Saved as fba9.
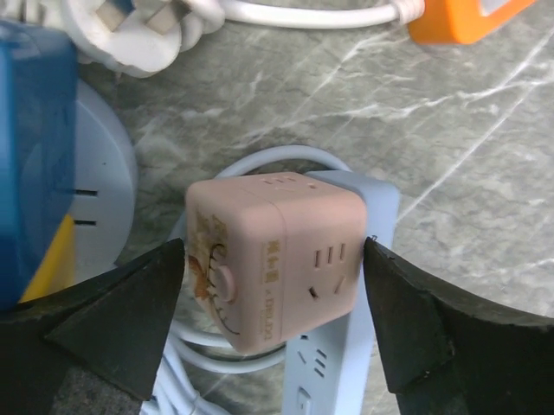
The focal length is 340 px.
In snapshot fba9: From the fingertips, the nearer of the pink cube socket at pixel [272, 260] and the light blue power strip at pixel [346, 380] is the pink cube socket.
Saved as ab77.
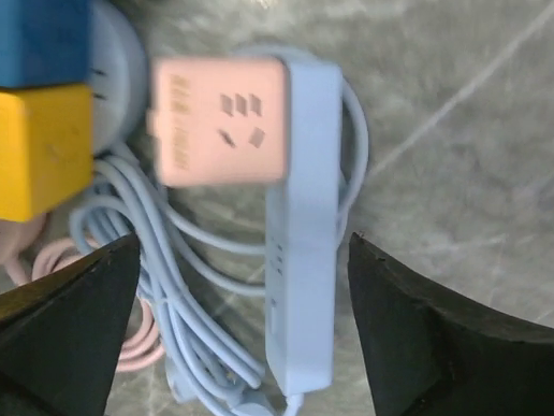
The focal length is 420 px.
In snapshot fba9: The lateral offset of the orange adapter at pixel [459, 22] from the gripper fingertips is 80 mm right.
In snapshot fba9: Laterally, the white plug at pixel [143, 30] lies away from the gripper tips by 38 mm left.
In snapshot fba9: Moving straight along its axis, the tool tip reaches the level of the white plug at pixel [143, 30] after 27 mm.
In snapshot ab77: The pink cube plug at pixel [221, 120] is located 61 mm from the end effector's fingertips.
